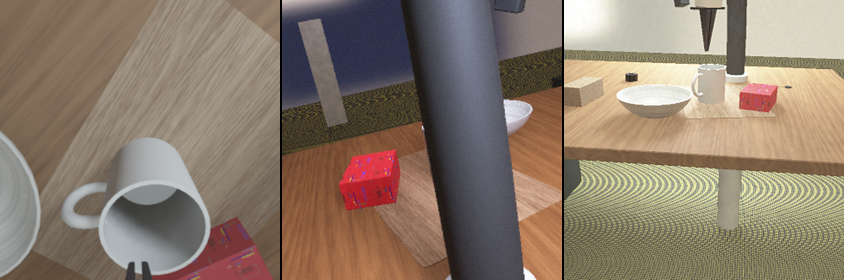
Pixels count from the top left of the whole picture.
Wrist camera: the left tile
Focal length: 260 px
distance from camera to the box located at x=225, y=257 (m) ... 0.24
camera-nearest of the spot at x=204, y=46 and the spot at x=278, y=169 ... spot at x=204, y=46
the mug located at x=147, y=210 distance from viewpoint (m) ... 0.26
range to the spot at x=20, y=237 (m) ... 0.25
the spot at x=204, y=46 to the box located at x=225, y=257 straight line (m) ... 0.20
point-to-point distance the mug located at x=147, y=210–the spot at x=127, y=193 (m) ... 0.03
